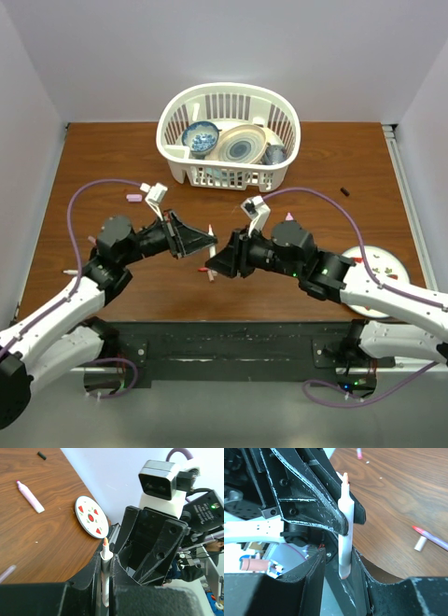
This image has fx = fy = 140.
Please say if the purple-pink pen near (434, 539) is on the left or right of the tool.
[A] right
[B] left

[A] right

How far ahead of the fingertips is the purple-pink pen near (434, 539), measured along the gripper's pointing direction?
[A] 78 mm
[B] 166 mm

[A] 78 mm

